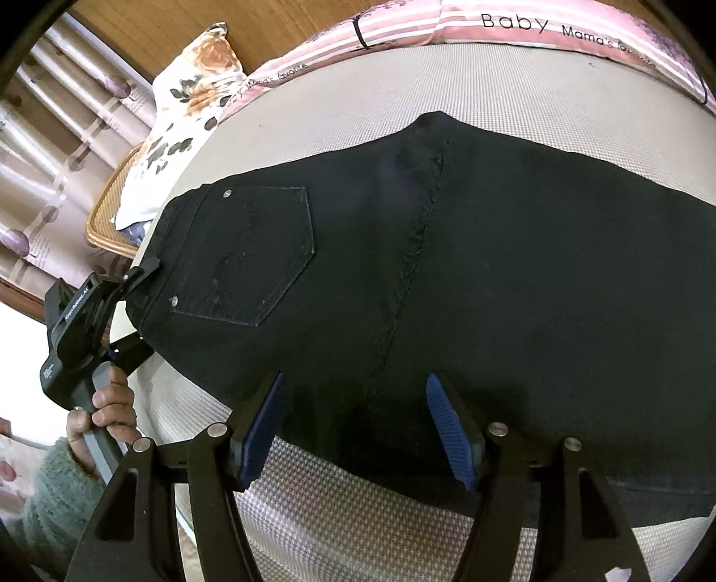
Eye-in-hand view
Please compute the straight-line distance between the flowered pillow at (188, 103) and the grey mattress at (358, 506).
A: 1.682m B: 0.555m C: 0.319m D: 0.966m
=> D
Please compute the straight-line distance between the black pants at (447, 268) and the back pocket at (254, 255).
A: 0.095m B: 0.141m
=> B
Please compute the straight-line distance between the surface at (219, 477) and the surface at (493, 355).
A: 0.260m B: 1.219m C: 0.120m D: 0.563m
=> C
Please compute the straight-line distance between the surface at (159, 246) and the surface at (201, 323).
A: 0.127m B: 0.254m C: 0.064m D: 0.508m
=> A
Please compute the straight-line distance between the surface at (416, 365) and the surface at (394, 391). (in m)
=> 0.017m
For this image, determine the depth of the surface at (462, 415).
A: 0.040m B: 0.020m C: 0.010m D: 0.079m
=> D
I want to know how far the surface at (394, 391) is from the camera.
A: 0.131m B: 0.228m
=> A
